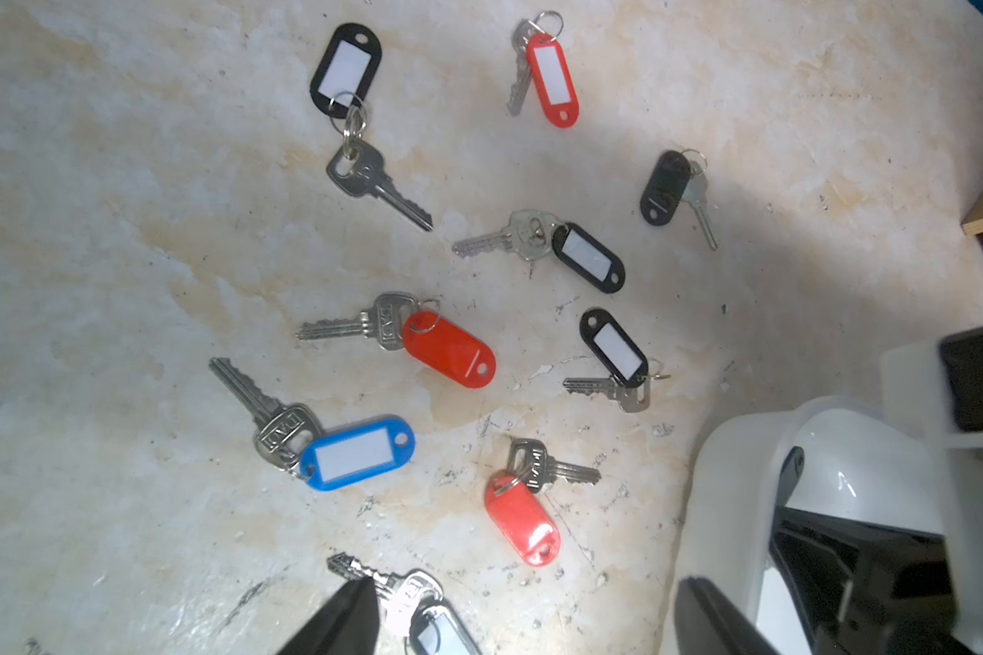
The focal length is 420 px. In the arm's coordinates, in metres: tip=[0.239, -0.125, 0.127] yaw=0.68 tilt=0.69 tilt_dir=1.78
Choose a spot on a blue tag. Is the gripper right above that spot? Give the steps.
Blue tag: at (357, 453)
Where the gripper would land: (456, 503)
Error right in the image ~ -0.044 m
Error up in the image ~ 0.023 m
Image right, in the arm's axes = (cos(yaw), sin(yaw)) = (cos(0.68), sin(0.68)) = (0.778, 0.629)
Image up, in the arm's axes = (-sin(yaw), cos(yaw)) = (-0.629, 0.778)
Move = error right * image right + error up * image up = -0.044 * (0.778, 0.629) + 0.023 * (-0.629, 0.778) = (-0.049, -0.010) m
New position = tip + move = (0.239, -0.125) + (-0.049, -0.010) = (0.190, -0.135) m
Length of the move = sqrt((-0.049)**2 + (-0.010)**2) = 0.050 m
Lined up (within 0.02 m)? 0.050 >= 0.02, so no
